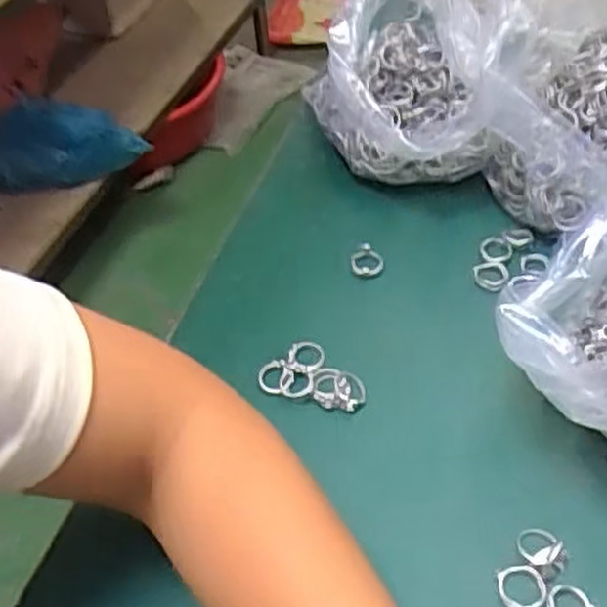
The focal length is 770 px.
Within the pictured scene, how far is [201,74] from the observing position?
1.43 meters

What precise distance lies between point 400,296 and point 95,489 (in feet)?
0.78

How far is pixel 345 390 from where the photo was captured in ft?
1.43

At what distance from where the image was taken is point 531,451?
41.8 centimetres

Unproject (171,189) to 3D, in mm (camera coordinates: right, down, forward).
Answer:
(-268, -233, 1568)

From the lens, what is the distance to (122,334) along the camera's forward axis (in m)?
0.33

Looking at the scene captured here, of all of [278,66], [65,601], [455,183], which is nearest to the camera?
[65,601]

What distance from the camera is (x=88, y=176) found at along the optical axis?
126.4 cm

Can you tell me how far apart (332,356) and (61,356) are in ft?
0.70

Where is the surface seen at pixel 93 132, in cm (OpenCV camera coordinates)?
(-34.6, -28.2, 126.9)

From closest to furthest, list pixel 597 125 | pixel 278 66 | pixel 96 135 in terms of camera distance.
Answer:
pixel 597 125 → pixel 96 135 → pixel 278 66

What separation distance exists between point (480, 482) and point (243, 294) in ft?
0.61

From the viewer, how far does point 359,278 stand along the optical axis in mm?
500

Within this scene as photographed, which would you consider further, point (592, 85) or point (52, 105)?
point (52, 105)

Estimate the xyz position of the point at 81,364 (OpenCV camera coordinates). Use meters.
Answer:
(-0.082, 0.022, 0.289)

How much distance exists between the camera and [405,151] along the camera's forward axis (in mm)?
508

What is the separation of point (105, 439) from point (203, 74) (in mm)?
1215

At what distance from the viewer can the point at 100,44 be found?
1537mm

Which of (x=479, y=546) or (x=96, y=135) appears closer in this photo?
(x=479, y=546)

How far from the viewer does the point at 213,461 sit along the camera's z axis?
0.31 meters

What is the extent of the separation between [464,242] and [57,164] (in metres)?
0.94

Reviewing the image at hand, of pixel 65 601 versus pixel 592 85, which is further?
pixel 592 85

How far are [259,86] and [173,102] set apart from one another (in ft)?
0.89
